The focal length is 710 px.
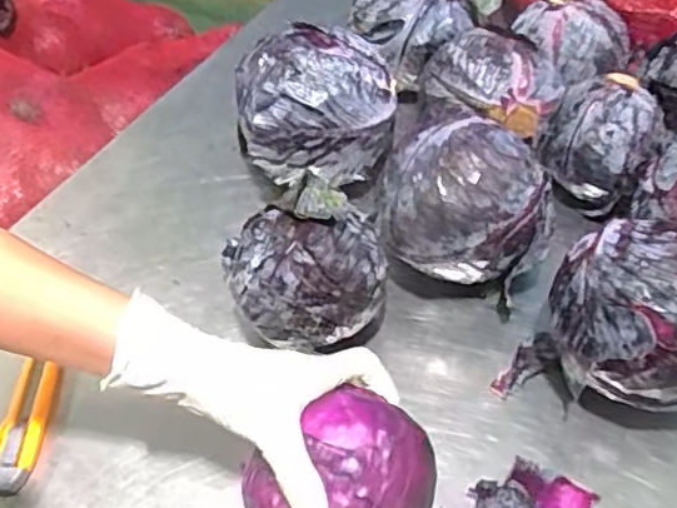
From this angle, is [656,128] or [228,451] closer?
[228,451]

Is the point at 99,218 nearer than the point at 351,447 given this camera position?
No

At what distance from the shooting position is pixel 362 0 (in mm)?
746

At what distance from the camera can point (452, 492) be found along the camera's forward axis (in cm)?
50.9

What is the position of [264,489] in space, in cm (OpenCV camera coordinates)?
(-4.4, 13.9, 41.8)

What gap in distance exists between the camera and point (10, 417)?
53.9 centimetres

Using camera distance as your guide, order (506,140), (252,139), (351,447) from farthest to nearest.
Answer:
(252,139), (506,140), (351,447)

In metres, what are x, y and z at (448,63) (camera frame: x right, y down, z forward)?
(0.103, -0.178, 0.661)

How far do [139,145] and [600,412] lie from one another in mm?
527

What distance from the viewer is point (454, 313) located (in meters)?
0.619

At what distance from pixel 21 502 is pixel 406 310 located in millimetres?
334

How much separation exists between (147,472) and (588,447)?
0.331 metres

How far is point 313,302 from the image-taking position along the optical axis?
0.513m

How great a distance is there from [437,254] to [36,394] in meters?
0.328

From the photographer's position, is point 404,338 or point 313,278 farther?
point 404,338

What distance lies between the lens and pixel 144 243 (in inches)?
26.56

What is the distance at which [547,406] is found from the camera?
559 millimetres

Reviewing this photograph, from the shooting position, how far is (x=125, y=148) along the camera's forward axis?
0.763 meters

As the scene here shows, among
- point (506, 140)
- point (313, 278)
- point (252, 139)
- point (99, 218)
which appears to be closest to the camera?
point (313, 278)

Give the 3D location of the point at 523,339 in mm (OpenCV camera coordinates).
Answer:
(155, 72, 594)

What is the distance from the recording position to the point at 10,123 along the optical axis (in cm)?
87.2

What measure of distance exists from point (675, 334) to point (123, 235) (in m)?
0.484

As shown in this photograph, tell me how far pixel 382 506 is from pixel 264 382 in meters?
0.099
